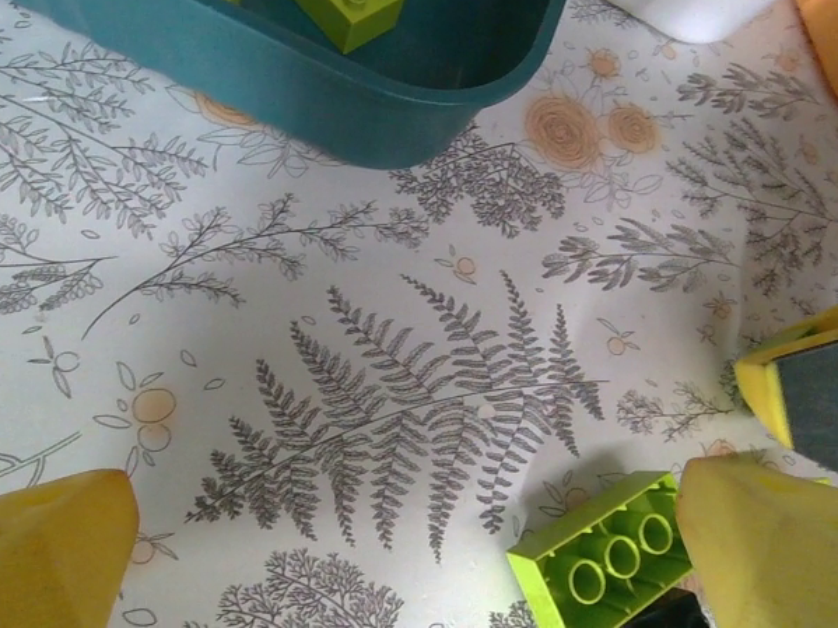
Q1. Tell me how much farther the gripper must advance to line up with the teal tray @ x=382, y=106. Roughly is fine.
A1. It's 103 mm.

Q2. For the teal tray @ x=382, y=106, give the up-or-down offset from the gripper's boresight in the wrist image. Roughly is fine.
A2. About 51 mm up.

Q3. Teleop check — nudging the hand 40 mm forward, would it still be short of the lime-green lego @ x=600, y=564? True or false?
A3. true

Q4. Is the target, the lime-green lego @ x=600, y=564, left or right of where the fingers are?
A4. From what I can see, right.

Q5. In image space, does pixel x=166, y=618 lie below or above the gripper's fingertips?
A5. In the picture, pixel x=166, y=618 is below the gripper's fingertips.

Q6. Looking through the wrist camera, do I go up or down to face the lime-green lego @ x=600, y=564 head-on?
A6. The gripper should go down.

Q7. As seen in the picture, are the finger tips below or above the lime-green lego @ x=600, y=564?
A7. In the picture, the finger tips are above the lime-green lego @ x=600, y=564.

